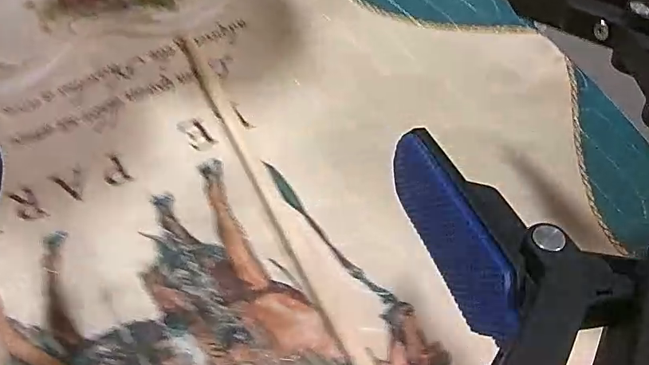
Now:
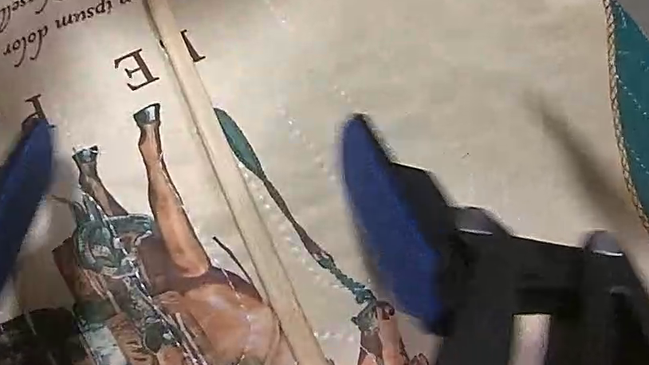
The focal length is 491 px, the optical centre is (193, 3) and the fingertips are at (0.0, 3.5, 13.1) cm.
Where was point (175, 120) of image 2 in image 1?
[232, 172]
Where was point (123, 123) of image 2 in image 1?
[191, 175]
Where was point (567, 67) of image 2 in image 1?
[538, 125]
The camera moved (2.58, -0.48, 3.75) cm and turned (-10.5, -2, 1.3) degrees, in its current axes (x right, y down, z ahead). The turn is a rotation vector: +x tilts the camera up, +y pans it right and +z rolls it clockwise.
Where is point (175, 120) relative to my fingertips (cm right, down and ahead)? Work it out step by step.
Match in image 1: (232, 172)
Lens distortion: small
With the camera's turn undone = (232, 172) rotated by (10.5, 2, -1.3) degrees = (250, 76)
Shift in x = 250 - 175 = 75 px
Pixels from centre = 250 - 193 = 57 px
Depth = (focal length × move right - pixels from centre × move ahead) / shift = (491 × 2.58 - 57 × 3.75) / 75 = (1266.78 - 213.75) / 75 = 1053.03 / 75 = 14.0 cm
Right of the camera = (x - centre x) × depth / focal length = (175 - 193) × 14.0 / 491 = -0.5 cm
Down from the camera = (y - centre y) × depth / focal length = (120 - 3) × 14.0 / 491 = 3.3 cm
Offset = (right, down, depth) - fingertips = (-0.5, 3.3, 14.0) - (0.0, 3.5, 13.1) = (-0.5, -0.2, 0.9) cm
Between the fingers? maybe
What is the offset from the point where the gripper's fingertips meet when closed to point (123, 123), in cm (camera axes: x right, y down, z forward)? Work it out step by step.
Match in image 1: (191, 175)
Lens distortion: small
With the camera's turn undone = (191, 175) rotated by (10.5, 2, -1.3) degrees = (211, 79)
Shift in x = 211 - 123 = 88 px
Pixels from centre = 211 - 193 = 18 px
Depth = (focal length × move right - pixels from centre × move ahead) / shift = (491 × 2.58 - 18 × 3.75) / 88 = (1266.78 - 67.5) / 88 = 1199.28 / 88 = 13.6 cm
Right of the camera = (x - centre x) × depth / focal length = (123 - 193) × 13.6 / 491 = -1.9 cm
Down from the camera = (y - centre y) × depth / focal length = (123 - 3) × 13.6 / 491 = 3.3 cm
Offset = (right, down, depth) - fingertips = (-1.9, 3.3, 13.6) - (0.0, 3.5, 13.1) = (-1.9, -0.2, 0.5) cm
Between the fingers? maybe
